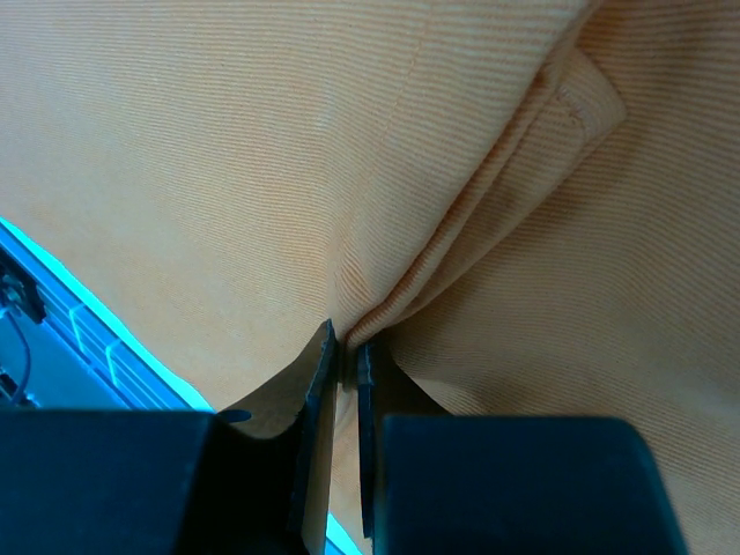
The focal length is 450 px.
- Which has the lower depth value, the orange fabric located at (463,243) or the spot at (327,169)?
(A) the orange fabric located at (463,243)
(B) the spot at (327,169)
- (A)
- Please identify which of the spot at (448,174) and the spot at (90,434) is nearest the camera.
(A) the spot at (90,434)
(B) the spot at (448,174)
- (A)
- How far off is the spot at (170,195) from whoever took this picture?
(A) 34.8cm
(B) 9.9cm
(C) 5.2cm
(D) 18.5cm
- (D)
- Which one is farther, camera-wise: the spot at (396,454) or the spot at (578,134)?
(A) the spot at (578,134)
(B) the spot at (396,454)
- (A)
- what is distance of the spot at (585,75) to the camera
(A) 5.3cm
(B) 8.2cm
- (B)
